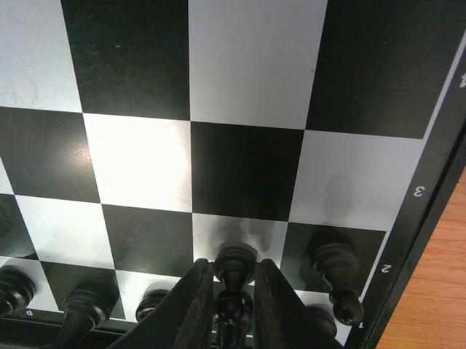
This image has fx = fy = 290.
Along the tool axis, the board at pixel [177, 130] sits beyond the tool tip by 0.3 inches.
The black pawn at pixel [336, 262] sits 1.3 inches from the gripper's fingertips.
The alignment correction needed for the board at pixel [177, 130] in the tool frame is 0.7 inches left and 1.9 inches up.
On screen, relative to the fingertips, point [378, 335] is lower.
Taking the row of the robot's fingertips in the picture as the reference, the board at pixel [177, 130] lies above it.
